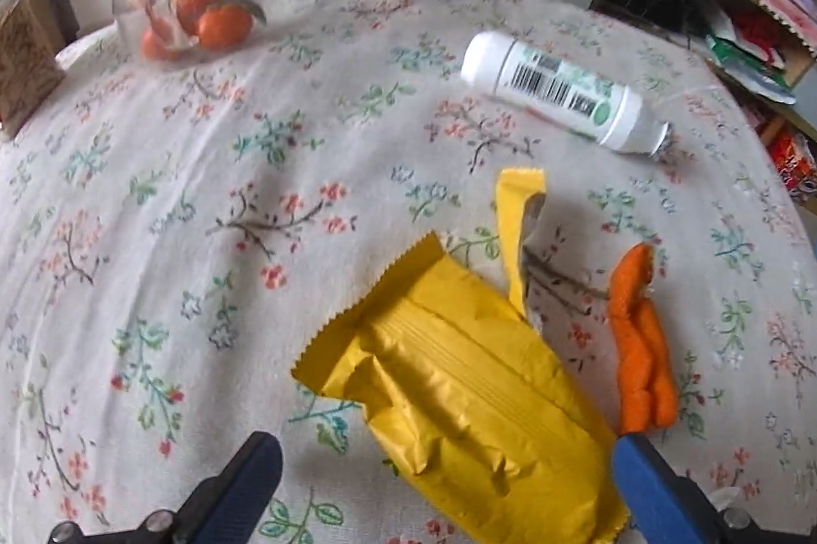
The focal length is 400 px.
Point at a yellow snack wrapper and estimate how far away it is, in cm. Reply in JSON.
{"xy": [461, 392], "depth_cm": 11.5}
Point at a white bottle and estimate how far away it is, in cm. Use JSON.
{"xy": [605, 111], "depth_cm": 16.2}
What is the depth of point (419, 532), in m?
0.112
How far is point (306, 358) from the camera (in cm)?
10.9
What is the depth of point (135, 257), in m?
0.126
